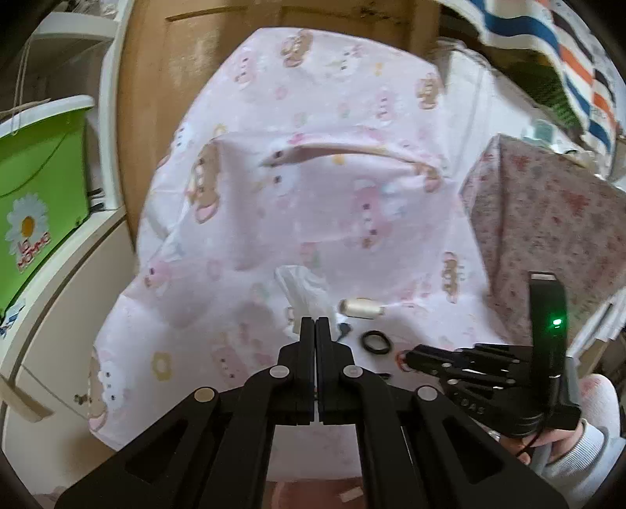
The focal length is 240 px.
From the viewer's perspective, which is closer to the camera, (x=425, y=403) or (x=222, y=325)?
(x=425, y=403)

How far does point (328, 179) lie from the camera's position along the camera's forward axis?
233 mm

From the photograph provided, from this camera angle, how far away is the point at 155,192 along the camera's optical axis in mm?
284

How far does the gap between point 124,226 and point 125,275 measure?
0.398 ft

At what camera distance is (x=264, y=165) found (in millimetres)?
207

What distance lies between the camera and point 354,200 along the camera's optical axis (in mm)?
244

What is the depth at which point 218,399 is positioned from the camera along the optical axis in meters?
0.064

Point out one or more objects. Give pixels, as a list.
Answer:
- pale sleeve [584, 455]
- crumpled white tissue [301, 291]
- patterned cushion [548, 227]

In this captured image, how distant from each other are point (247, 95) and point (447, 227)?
1.241 ft

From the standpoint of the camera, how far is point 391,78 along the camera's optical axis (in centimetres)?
33.9

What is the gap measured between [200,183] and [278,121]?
22.5 cm

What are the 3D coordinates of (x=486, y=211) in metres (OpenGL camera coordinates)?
(0.378, 0.108, -0.411)

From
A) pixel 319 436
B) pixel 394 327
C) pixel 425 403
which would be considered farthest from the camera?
pixel 394 327

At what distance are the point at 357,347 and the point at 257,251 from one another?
0.162 metres

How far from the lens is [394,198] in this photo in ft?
0.791

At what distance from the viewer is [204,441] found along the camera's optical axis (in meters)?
0.047

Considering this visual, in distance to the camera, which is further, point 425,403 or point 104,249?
point 104,249

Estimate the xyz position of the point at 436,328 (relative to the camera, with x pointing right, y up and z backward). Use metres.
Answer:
(0.181, -0.097, -0.306)
